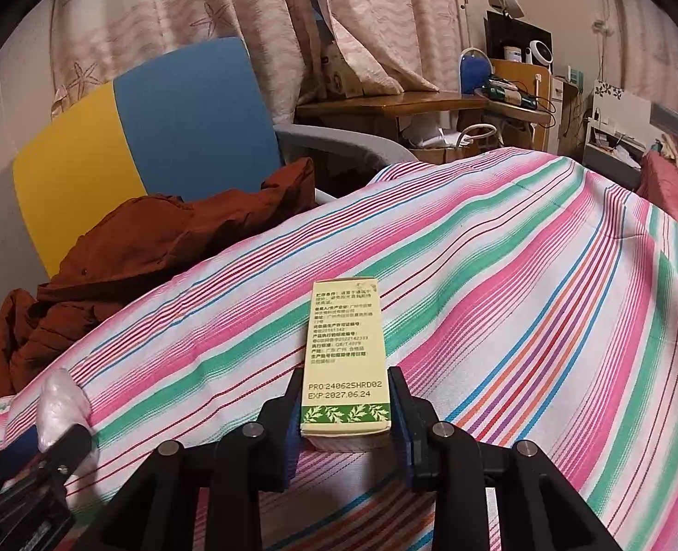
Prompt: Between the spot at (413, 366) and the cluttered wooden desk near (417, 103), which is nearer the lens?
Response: The closer one is the spot at (413, 366).

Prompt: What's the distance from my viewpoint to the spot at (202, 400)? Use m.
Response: About 0.126 m from the camera.

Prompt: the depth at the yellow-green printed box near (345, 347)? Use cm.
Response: Somewhere near 11.0 cm.

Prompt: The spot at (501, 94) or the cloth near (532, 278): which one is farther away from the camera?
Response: The spot at (501, 94) lies farther out.

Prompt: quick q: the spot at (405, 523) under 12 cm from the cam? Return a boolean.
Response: true

